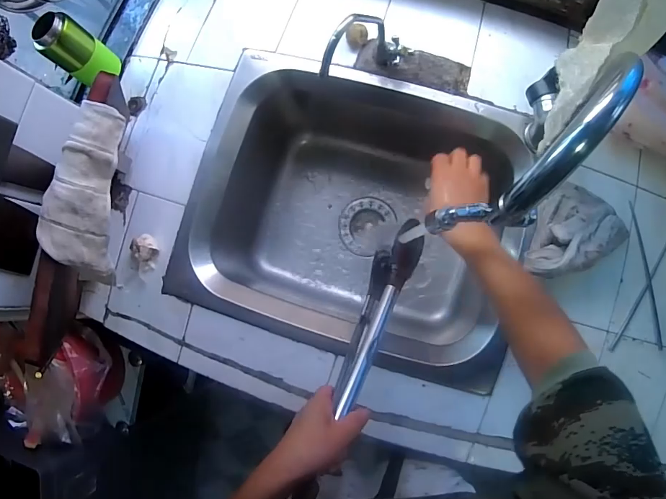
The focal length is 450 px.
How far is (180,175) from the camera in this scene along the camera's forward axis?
0.659 m

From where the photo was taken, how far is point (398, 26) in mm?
631

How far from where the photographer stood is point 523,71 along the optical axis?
60.9cm

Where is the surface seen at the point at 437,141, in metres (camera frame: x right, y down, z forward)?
(0.188, -0.196, 0.774)

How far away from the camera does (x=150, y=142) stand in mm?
673

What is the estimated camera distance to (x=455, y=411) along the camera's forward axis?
58.9cm

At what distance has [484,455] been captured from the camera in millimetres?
571

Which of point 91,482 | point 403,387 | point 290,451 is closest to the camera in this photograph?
point 290,451

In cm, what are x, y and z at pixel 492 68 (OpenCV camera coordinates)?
(24.5, -27.9, 61.4)

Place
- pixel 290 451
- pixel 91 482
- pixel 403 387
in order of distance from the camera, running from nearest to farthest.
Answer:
pixel 290 451 < pixel 403 387 < pixel 91 482

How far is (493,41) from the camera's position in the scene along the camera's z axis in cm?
61.1

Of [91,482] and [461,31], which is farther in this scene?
[91,482]

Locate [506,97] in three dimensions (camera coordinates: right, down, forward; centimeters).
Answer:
(26.0, -22.6, 60.2)

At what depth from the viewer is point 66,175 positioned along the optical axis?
0.411 metres

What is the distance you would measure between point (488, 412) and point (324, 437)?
0.299m

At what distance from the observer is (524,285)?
1.357 ft

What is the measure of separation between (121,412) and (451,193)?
0.778 m

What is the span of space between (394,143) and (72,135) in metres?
0.557

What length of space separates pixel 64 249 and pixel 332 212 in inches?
20.47

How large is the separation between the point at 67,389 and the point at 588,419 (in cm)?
73.9

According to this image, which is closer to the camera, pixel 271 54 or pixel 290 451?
pixel 290 451

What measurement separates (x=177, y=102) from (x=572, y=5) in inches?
25.53
